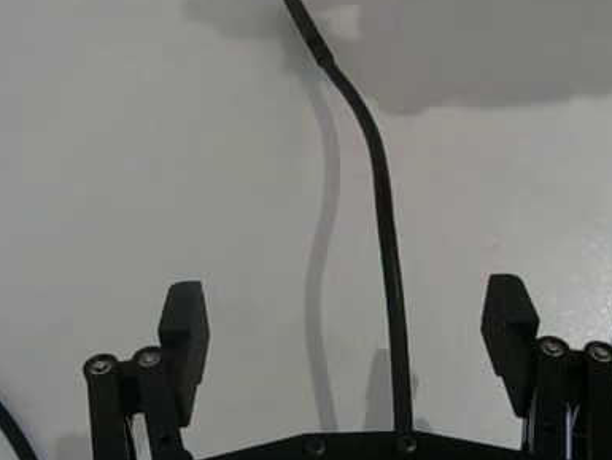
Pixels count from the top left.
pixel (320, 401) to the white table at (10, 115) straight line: 20cm
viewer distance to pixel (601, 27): 31cm
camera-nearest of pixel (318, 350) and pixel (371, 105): Pixel (318, 350)
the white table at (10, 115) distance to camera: 31cm
